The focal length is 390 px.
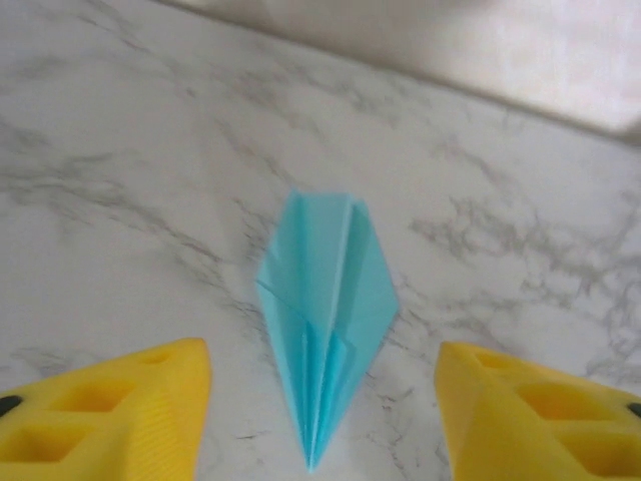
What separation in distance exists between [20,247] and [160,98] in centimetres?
16.4

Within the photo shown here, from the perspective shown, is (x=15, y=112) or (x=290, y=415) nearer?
(x=290, y=415)

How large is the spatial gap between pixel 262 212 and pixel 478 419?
0.902 ft

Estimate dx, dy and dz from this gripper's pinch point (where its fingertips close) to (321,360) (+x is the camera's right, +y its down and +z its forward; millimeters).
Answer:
(0, 56, 183)

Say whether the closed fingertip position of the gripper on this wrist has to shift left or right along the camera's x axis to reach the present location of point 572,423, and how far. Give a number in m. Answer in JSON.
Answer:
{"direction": "right", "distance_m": 0.036}

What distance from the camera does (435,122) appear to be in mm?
399

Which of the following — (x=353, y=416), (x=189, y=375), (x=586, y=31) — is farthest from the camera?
(x=586, y=31)

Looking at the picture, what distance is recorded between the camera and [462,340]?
0.327 meters

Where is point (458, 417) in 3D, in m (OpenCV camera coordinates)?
(0.029, 0.037, 0.081)

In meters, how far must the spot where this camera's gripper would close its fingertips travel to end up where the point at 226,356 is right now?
0.211

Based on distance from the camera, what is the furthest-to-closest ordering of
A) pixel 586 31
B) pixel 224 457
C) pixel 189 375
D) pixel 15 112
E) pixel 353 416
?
pixel 586 31, pixel 15 112, pixel 353 416, pixel 224 457, pixel 189 375

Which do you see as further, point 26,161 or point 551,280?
point 551,280

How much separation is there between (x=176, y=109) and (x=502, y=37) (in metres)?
0.305

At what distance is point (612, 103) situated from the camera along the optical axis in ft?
1.349

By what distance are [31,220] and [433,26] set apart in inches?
14.87

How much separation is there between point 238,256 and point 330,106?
0.567 ft

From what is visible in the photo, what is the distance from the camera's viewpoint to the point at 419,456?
0.290m

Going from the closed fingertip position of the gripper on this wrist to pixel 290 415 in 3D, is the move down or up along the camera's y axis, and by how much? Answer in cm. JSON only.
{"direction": "down", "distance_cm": 9.7}

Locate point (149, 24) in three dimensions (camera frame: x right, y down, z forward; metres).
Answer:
(-0.161, -0.203, 0.369)

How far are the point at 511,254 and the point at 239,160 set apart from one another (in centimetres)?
26.3

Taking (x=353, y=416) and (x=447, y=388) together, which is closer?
(x=447, y=388)

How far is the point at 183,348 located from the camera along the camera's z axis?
83 millimetres

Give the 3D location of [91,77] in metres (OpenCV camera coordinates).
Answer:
(-0.198, -0.140, 0.338)

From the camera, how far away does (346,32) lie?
0.385 m

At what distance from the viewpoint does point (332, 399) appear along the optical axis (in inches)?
10.93

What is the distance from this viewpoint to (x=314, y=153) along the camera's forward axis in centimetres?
35.8

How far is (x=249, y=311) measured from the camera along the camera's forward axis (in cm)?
30.0
